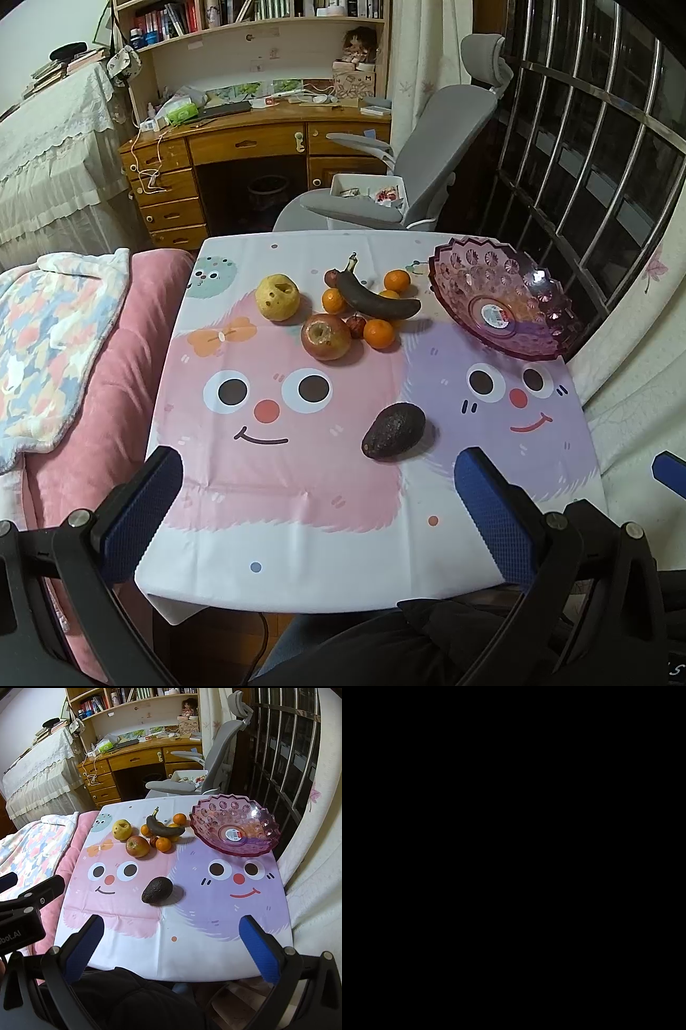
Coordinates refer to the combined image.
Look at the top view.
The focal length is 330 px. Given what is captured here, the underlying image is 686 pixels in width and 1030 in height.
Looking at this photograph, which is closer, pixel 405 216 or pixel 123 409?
pixel 123 409

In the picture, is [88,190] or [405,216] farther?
[88,190]

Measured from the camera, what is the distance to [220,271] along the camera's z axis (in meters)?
0.569

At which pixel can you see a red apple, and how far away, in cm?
[325, 336], 42.4 cm

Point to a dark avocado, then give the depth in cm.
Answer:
(393, 432), 35.1 cm

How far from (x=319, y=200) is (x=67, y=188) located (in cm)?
128.0

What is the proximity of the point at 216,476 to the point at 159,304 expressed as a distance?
0.530 meters

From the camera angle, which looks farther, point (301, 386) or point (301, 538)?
point (301, 386)

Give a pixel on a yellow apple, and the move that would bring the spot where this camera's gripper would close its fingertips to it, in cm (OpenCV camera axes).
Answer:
(279, 296), offset (-8.0, -10.7, 33.0)

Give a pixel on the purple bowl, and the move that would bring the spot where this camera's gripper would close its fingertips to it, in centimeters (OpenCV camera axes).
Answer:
(502, 312), offset (29.7, -9.8, 40.3)

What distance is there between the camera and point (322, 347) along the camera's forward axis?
0.425 m

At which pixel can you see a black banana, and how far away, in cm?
(377,302), 45.5 cm

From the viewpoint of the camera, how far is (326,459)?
14.79 inches

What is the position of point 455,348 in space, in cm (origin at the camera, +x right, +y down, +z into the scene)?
(17.6, 0.7, 48.4)

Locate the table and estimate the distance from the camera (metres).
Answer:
(369, 554), 0.309 metres

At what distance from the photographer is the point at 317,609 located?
0.266 metres

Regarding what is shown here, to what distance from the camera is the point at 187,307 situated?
512mm

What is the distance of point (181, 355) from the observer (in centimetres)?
45.3

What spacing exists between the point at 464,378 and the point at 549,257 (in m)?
0.483

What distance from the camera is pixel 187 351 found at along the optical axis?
18.04 inches

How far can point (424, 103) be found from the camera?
33.66 inches

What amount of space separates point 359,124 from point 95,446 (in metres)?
1.337

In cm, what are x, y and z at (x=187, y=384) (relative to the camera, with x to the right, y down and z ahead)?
(-22.2, 5.8, 42.6)
